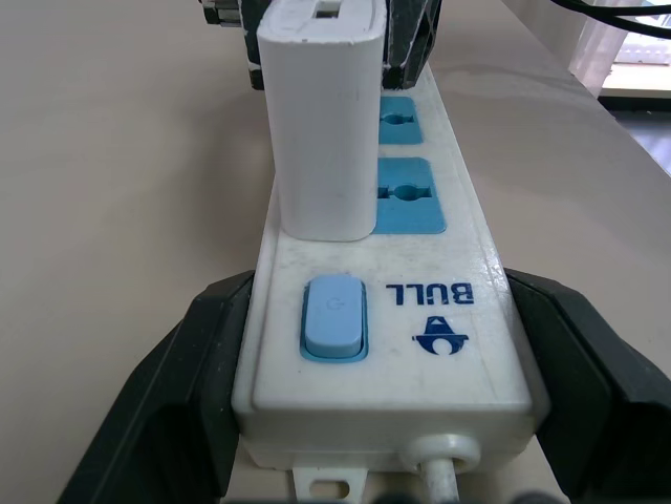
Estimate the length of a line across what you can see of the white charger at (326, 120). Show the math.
Actual size ~ 2.1 cm
Opposite edges: (269, 120), (379, 120)
Apparent size = 379 - 269 = 110 px
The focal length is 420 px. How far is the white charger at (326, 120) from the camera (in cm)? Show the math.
Distance = focal length * actual size / apparent size = 420 * 2.1 / 110 = 8.0 cm
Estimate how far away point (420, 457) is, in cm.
7.6
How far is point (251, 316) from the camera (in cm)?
8.3
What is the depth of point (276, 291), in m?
0.087
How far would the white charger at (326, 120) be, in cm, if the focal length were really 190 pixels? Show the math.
Distance = focal length * actual size / apparent size = 190 * 2.1 / 110 = 3.6 cm
